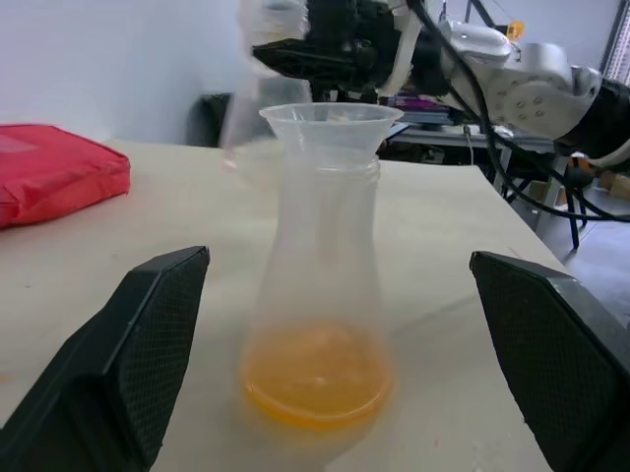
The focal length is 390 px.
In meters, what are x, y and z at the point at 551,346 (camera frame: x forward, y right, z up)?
(0.068, 0.042, -0.019)

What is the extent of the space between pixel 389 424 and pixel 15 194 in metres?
0.437

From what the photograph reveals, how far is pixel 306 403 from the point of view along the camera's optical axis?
0.202m

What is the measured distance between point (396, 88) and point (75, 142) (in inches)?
20.45

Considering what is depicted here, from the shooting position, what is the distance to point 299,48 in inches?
9.74

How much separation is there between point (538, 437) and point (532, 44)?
30.8cm

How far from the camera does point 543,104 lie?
29.1cm

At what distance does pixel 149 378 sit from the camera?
65mm

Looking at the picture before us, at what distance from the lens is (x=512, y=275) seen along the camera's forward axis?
0.269ft

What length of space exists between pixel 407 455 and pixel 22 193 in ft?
1.489

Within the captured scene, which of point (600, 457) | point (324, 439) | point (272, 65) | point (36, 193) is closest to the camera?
point (600, 457)

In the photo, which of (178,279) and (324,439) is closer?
(178,279)

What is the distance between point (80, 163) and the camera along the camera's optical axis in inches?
19.75

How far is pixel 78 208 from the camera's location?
0.478 metres

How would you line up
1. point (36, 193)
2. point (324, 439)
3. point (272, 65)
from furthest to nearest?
point (36, 193), point (272, 65), point (324, 439)

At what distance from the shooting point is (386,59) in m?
0.261

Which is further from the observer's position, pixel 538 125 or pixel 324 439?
pixel 538 125

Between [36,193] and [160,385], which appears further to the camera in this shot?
[36,193]

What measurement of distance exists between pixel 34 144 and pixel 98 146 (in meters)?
0.081

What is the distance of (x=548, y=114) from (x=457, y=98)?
71 millimetres

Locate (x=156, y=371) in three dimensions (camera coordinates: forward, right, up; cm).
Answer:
(6.7, -2.8, -2.3)

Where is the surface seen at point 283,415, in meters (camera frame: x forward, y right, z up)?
(0.197, -0.015, -0.091)

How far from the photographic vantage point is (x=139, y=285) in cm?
7.0
